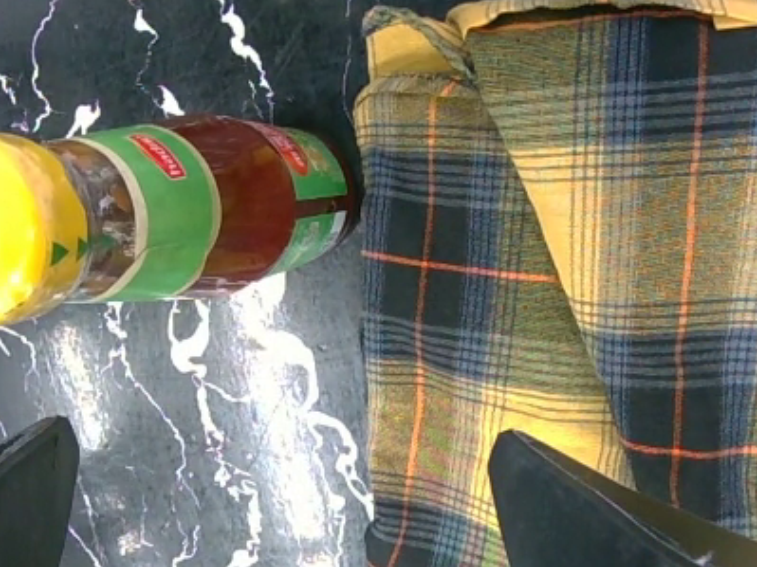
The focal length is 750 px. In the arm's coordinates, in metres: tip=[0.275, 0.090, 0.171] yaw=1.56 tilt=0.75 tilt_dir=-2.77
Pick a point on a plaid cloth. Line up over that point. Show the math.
Plaid cloth: at (625, 192)
Spot straight below the gripper: (398, 340)
Error right in the image ≈ 0.070 m
Error up in the image ≈ 0.051 m
Image right, in the arm's axes = (cos(yaw), sin(yaw)) = (cos(1.56), sin(1.56)) = (0.011, 1.000)
Image up, in the arm's axes = (-sin(yaw), cos(yaw)) = (-1.000, 0.011)
Move = error right · image right + error up · image up = 0.070 · (0.011, 1.000) + 0.051 · (-1.000, 0.011) = (-0.050, 0.071) m
New position = tip + move = (0.275, 0.090) + (-0.050, 0.071) = (0.225, 0.161) m
Length of the move = √((-0.050)² + 0.071²) = 0.087 m
Lined up already (within 0.02 m)? 0.087 ≥ 0.02, so no
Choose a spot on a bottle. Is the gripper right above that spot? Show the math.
Bottle: at (198, 205)
Spot straight below the gripper: (398, 340)
Error right in the image ≈ -0.025 m
Error up in the image ≈ 0.048 m
Image right, in the arm's axes = (cos(yaw), sin(yaw)) = (cos(1.56), sin(1.56)) = (0.011, 1.000)
Image up, in the arm's axes = (-sin(yaw), cos(yaw)) = (-1.000, 0.011)
Move = error right · image right + error up · image up = -0.025 · (0.011, 1.000) + 0.048 · (-1.000, 0.011) = (-0.048, -0.024) m
New position = tip + move = (0.275, 0.090) + (-0.048, -0.024) = (0.227, 0.066) m
Length of the move = √((-0.048)² + (-0.024)²) = 0.054 m
Lined up (within 0.02 m)? 0.054 ≥ 0.02, so no
